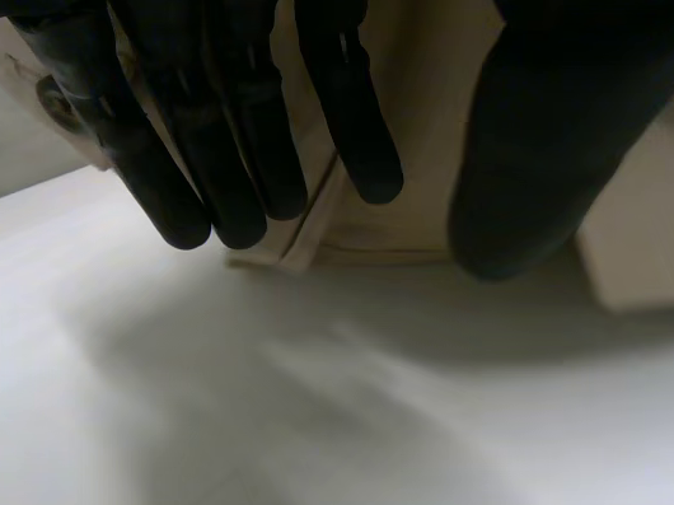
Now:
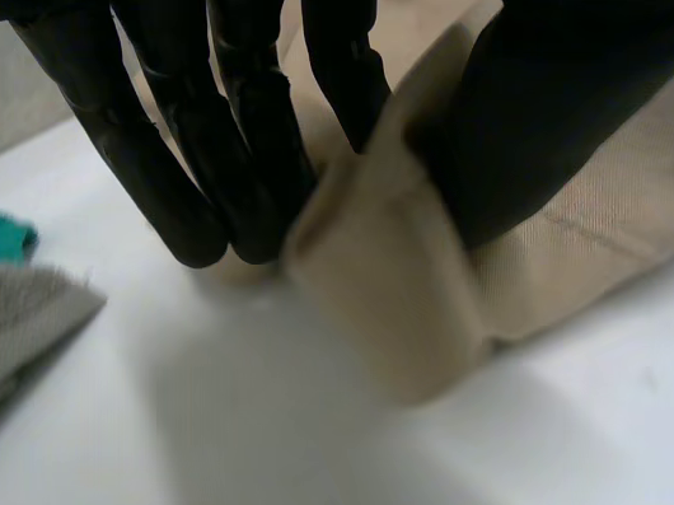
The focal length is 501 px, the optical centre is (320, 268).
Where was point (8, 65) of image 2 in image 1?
out of view
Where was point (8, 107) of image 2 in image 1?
out of view
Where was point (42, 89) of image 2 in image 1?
out of view
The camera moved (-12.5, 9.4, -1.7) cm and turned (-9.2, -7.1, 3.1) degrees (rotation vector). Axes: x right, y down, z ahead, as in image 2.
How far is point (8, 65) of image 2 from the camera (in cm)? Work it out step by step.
In image 1: out of view, so can't triangulate
Estimated depth ≈ 51.8 cm
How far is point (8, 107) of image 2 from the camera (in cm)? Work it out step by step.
In image 1: out of view, so can't triangulate
Estimated depth ≈ 53.1 cm
